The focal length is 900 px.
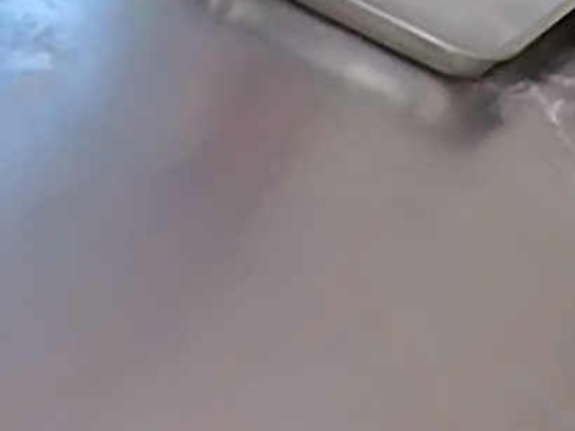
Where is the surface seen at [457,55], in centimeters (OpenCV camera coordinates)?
(14.5, -13.9, 80.1)

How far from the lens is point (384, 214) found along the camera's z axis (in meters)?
0.665

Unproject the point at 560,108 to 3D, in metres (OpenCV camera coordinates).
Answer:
(0.227, -0.091, 0.794)

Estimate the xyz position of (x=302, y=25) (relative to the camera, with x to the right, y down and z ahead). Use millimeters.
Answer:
(14, -185, 883)

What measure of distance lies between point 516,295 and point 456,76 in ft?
0.821

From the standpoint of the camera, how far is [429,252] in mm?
645

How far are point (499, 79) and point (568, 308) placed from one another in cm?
26.6

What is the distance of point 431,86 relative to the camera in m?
0.845

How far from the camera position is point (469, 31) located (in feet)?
3.027

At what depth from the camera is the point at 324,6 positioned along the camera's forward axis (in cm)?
85.7

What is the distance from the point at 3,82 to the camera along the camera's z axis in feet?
2.341

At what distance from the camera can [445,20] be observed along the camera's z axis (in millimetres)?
924

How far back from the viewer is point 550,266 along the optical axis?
0.647 meters

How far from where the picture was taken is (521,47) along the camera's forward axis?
77.5cm
